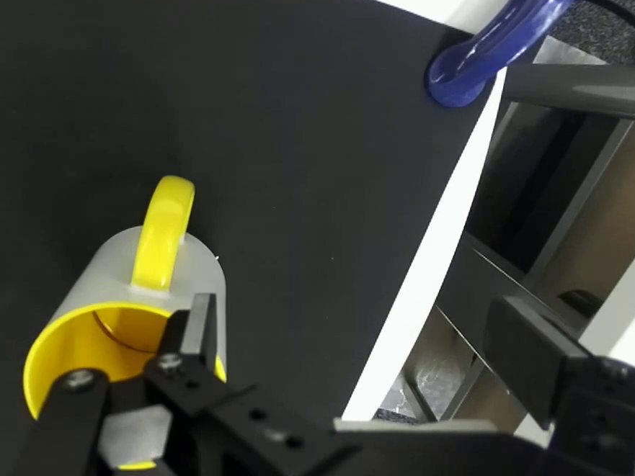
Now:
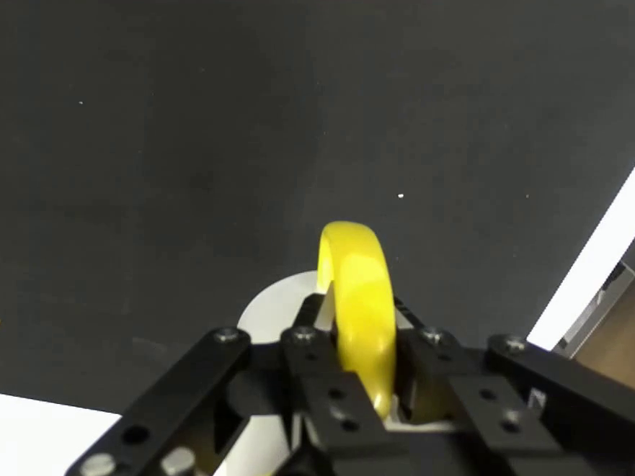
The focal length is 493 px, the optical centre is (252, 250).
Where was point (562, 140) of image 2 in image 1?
[358, 206]
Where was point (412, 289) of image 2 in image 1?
[233, 346]
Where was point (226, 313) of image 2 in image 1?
hidden
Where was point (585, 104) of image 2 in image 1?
[374, 175]
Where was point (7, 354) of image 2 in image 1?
out of view
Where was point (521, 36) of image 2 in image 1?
[311, 108]
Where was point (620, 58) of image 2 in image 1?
[398, 136]
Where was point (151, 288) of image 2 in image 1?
out of view
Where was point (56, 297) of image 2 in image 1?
out of view
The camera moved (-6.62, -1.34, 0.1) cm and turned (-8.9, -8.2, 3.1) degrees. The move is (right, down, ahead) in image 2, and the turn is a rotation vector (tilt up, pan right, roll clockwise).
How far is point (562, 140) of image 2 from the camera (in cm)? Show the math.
In image 1: (358, 206)
Lens distortion: small
With the camera's turn undone = (358, 206) rotated by (8.9, 8.2, -3.1) degrees = (434, 115)
Parallax in x = 434 - 562 = -128 px
Pixels from centre = 434 - 252 = 182 px
Depth = (focal length × move right - pixels from centre × move ahead) / parallax = (493 × (-6.62) - 182 × 0.1) / (-128) = (-3263.66 - 18.2) / (-128) = -3281.86 / (-128) = 25.6 cm
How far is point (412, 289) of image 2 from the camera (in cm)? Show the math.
In image 1: (233, 346)
Lens distortion: small
With the camera's turn undone = (233, 346) rotated by (8.9, 8.2, -3.1) degrees = (307, 267)
Parallax in x = 307 - 412 = -105 px
Pixels from centre = 307 - 252 = 55 px
Depth = (focal length × move right - pixels from centre × move ahead) / parallax = (493 × (-6.62) - 55 × 0.1) / (-105) = (-3263.66 - 5.5) / (-105) = -3269.16 / (-105) = 31.1 cm
